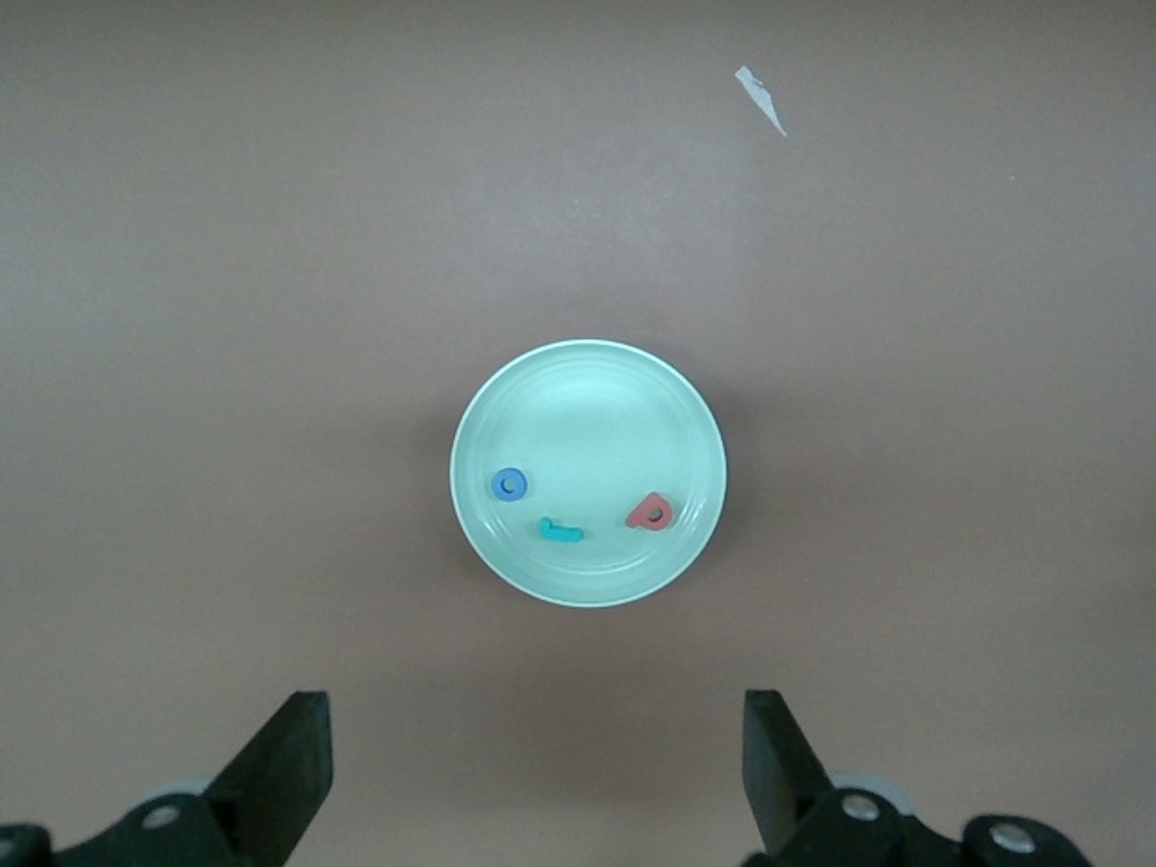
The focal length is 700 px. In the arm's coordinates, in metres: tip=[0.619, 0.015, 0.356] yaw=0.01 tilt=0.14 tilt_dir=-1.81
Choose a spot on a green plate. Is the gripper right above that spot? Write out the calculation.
Green plate: pixel (587, 389)
Going straight down, the gripper lands at: (586, 416)
Error right in the image ~ 0.001 m
Error up in the image ~ 0.020 m
Image right, in the arm's axes = (cos(yaw), sin(yaw)) = (cos(0.01), sin(0.01)) = (1.000, 0.010)
Image up, in the arm's axes = (-sin(yaw), cos(yaw)) = (-0.010, 1.000)
Move = error right * image right + error up * image up = 0.001 * (1.000, 0.010) + 0.020 * (-0.010, 1.000) = (0.001, 0.020) m
Goal = tip + move = (0.619, 0.015) + (0.001, 0.020) = (0.620, 0.035) m
Distance to move = sqrt(0.001**2 + 0.020**2) = 0.02002 m
Lined up (within 0.02 m)? 0.02002 >= 0.02, so no
